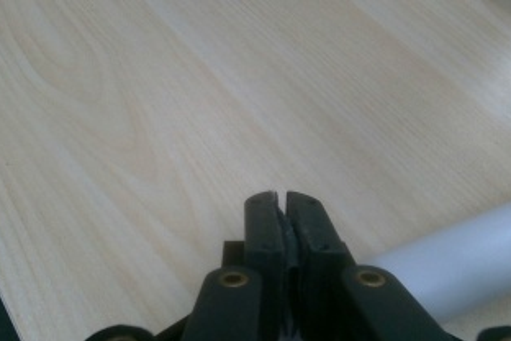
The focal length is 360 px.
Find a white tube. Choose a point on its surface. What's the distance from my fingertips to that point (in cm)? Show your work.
Where the fingertips would meet: pixel (274, 217), depth ~ 11.2 cm
White tube: pixel (475, 259), depth ~ 10.2 cm
Ahead = object depth - fingertip depth = 10.2 - 11.2 = -1.0 cm
Right of the fingertips ~ 5.7 cm
Down from the fingertips ~ 1.2 cm
Total distance = sqrt(ahead**2 + right**2 + down**2) = sqrt((-1.0)**2 + 5.7**2 + 1.2**2) = 5.9 cm
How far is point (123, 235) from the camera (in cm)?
12.6
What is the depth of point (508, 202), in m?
0.128
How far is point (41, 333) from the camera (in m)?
0.113
